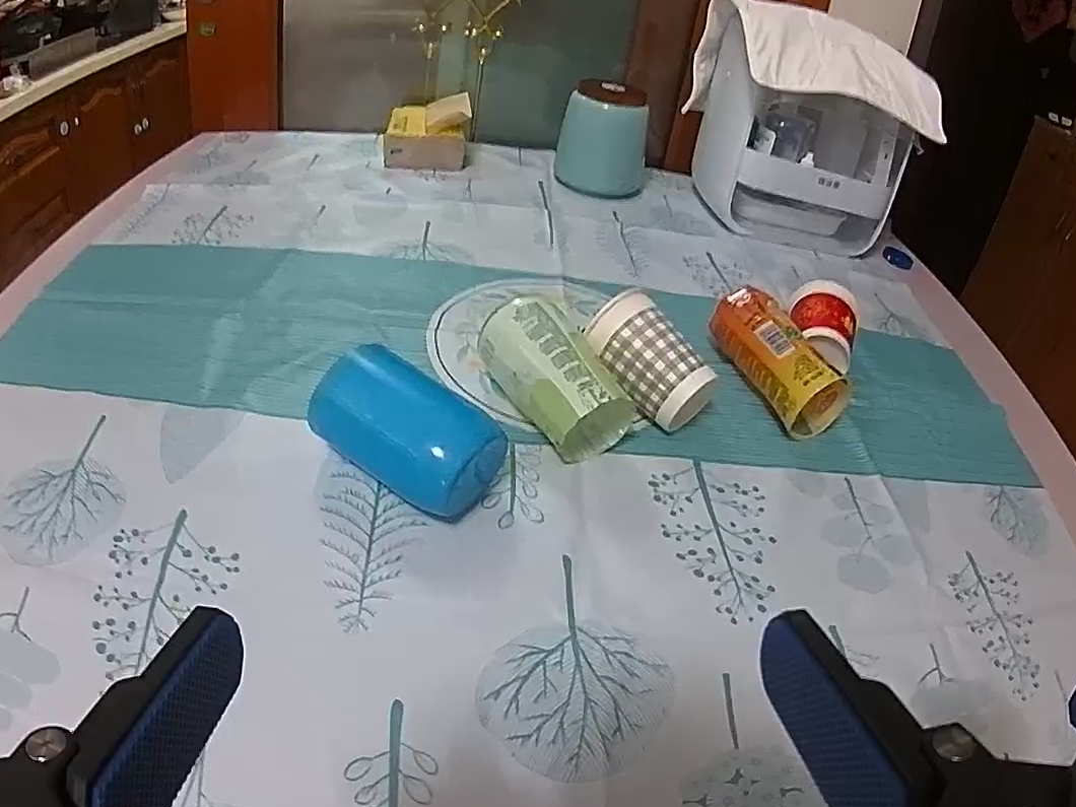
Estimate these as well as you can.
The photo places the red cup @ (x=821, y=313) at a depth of 608mm.
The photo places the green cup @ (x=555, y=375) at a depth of 476mm.
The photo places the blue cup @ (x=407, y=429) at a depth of 415mm.
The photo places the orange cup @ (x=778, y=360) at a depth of 548mm.
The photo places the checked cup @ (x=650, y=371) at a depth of 510mm.
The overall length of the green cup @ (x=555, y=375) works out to 148mm.
